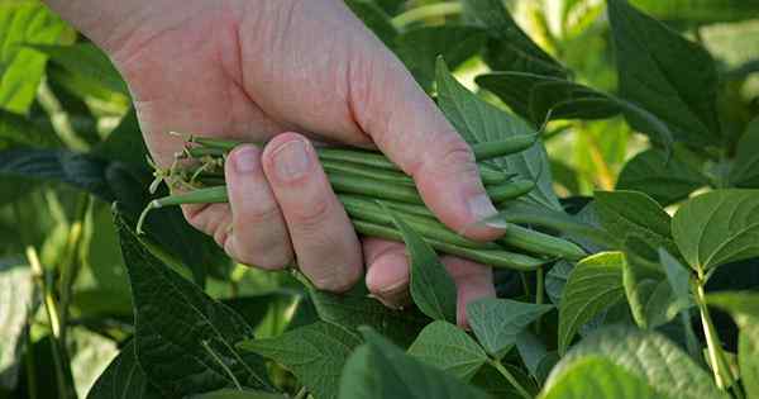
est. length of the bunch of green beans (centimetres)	14.1
